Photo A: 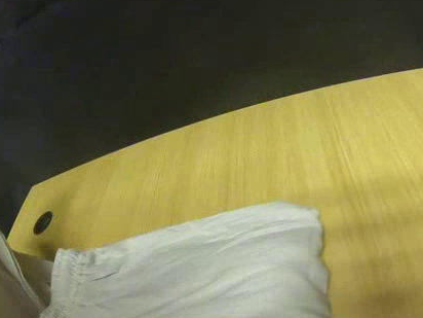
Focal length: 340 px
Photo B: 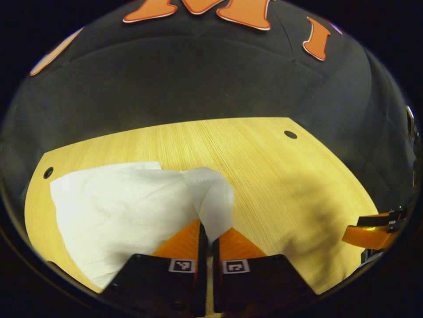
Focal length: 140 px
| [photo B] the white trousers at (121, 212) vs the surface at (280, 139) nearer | the white trousers at (121, 212) |
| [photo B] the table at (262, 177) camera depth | 0.289 meters |
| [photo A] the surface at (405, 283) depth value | 0.222 meters |
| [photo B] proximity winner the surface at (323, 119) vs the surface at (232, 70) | the surface at (232, 70) |
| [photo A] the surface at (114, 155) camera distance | 0.635 meters |
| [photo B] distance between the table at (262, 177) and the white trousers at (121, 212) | 0.283 meters |
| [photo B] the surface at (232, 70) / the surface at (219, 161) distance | 0.263 meters |
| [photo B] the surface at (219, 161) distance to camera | 0.323 meters |
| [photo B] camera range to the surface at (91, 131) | 0.307 meters |
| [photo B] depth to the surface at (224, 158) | 0.329 meters |
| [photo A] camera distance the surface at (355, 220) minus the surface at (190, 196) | -0.146 meters |
